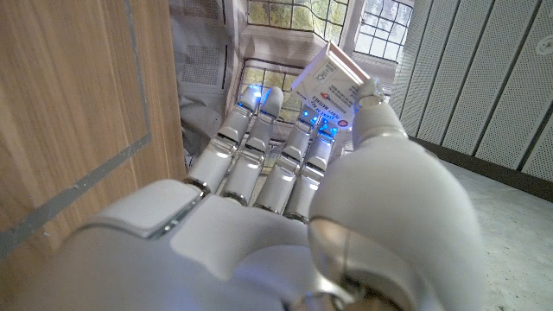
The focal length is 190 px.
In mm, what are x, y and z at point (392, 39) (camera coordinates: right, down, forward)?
(414, -417, 706)

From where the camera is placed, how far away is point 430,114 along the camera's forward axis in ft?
4.47

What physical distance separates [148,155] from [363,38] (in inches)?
29.21

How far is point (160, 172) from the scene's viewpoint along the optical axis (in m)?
0.49

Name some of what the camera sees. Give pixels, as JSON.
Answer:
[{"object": "small white matchbox", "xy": [327, 82]}]

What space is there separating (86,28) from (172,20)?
40.2 cm

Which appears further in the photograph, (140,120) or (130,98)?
(140,120)

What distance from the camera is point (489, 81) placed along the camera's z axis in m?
1.05

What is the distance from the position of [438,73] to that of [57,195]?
1.82 m

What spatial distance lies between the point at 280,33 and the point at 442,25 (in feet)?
4.51

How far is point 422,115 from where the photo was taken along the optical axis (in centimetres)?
142.8

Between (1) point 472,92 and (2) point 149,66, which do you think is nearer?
(2) point 149,66

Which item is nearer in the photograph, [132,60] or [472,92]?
[132,60]

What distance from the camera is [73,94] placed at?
22.8 centimetres

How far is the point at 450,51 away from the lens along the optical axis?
1237 mm

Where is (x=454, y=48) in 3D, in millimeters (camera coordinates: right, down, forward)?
(1105, -666, 1219)

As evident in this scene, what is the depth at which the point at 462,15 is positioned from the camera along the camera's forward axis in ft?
3.84

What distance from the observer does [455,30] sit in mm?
1205
